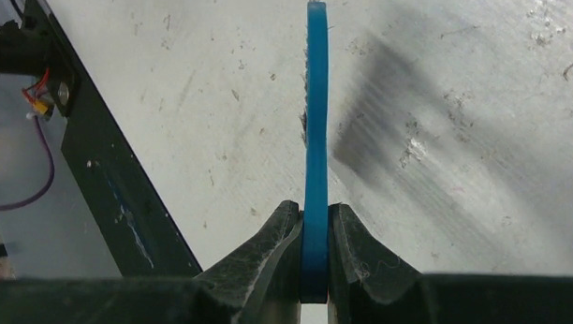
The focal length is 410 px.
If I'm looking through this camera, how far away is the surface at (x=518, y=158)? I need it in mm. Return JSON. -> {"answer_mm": 194}
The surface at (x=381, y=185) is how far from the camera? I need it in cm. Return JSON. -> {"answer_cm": 25.0}
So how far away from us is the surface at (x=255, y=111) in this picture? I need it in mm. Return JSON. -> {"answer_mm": 325}
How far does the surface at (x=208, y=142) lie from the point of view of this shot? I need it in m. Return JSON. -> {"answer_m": 0.370}
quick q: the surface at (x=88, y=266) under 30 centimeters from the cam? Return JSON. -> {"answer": false}
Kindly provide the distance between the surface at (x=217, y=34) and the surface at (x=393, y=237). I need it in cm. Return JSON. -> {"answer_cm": 22.3}
